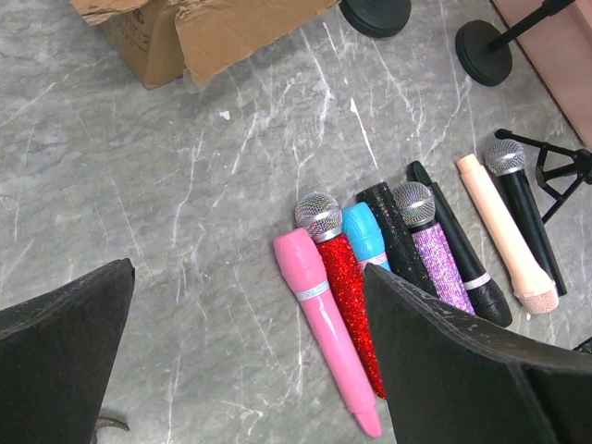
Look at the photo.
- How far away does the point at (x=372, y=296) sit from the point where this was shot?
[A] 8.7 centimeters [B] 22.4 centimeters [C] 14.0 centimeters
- C
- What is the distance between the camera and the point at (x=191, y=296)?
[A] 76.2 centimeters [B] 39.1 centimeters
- B
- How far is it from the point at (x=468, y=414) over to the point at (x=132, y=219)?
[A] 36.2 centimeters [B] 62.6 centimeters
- A
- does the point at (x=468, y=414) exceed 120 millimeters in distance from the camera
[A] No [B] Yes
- A
